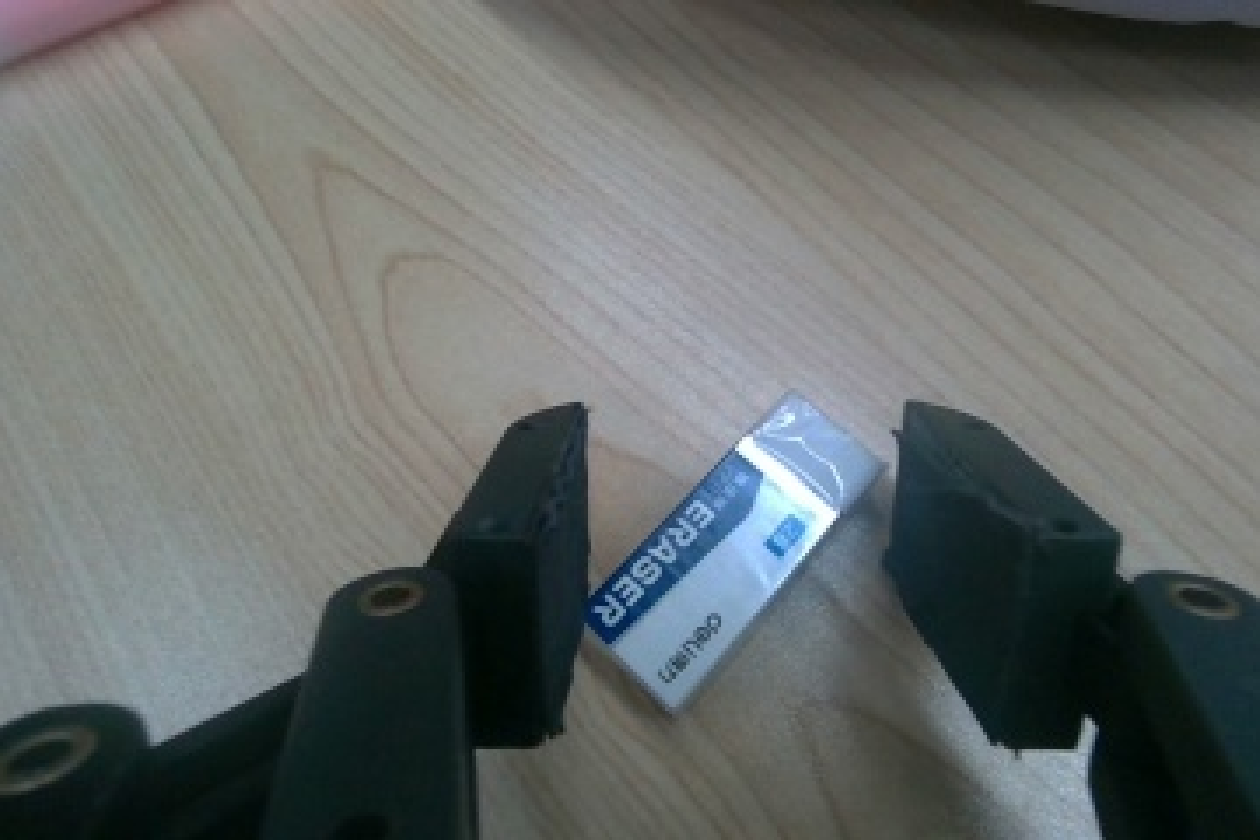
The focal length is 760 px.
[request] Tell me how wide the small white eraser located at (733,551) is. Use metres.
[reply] Around 0.017 m.
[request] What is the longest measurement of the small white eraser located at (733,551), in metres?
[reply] Around 0.043 m.
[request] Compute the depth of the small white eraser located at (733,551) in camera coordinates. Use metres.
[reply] Around 0.097 m.
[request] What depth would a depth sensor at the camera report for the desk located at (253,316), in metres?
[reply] Around 0.129 m.
